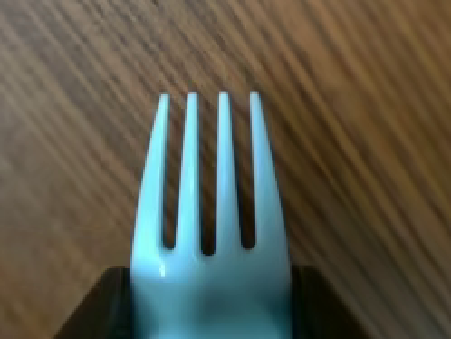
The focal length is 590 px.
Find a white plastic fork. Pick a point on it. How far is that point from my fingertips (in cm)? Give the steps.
Where the fingertips would meet: at (212, 297), depth ≈ 9.5 cm
White plastic fork: at (211, 301), depth ≈ 8.9 cm
Forward = object depth − fingertip depth = 8.9 − 9.5 = -0.6 cm
Right of the fingertips ≈ 0.0 cm
Down from the fingertips ≈ -0.1 cm
Distance = √(forward² + right² + down²) = √((-0.6)² + 0.0² + (-0.1)²) = 0.6 cm
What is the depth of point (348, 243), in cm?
10.9
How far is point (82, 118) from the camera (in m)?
0.108
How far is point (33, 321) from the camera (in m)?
0.111
